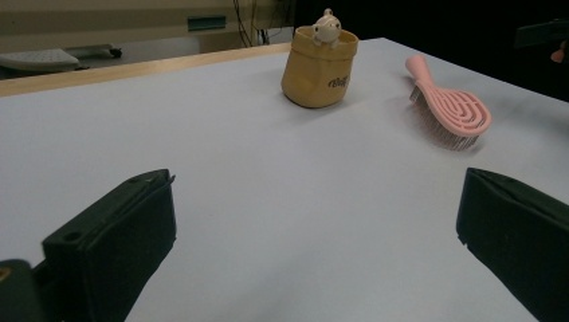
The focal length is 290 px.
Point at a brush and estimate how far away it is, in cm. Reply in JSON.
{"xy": [455, 114], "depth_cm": 31.7}
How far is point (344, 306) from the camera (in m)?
0.16
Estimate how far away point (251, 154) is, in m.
0.27
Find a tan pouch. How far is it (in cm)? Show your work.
Position in the image: (314, 81)
Opposite edges: (289, 59), (349, 75)
Size in pixels = √((349 - 289)² + (75 - 59)²) = 62 px
Real size ≈ 7.5 cm
Distance = focal length · real size / size in pixels = 290 · 7.5 / 62 = 35.1 cm
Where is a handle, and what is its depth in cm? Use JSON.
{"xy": [415, 63], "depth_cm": 43.7}
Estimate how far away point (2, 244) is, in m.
0.17
